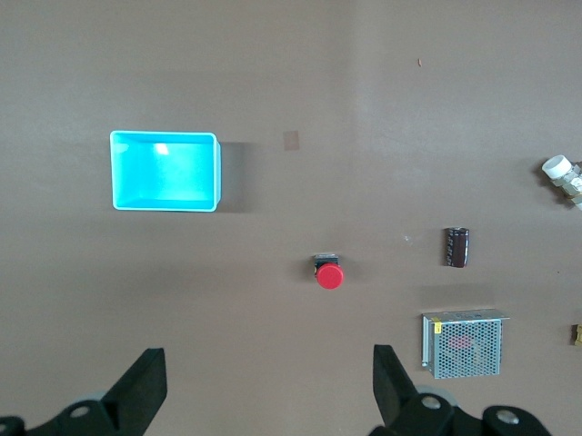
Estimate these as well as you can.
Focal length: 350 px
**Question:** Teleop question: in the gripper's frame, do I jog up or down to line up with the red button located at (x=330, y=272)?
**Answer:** Down.

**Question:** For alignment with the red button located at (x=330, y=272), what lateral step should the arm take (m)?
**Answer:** Right: 0.063 metres.

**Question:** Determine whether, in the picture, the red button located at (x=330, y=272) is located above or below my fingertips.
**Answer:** Above.

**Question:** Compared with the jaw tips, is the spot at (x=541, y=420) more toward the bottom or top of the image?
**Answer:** Bottom.

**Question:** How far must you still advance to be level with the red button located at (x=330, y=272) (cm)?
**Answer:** 34.5 centimetres.

